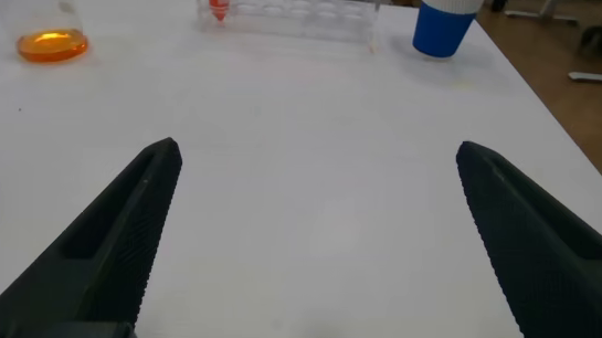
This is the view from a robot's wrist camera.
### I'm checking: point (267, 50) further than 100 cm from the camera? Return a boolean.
false

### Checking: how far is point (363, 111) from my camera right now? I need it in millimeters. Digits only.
391

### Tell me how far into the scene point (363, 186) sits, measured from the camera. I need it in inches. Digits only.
12.3

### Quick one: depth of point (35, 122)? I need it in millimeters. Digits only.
328

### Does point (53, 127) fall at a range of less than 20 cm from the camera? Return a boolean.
false

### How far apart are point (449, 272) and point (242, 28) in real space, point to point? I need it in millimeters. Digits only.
413

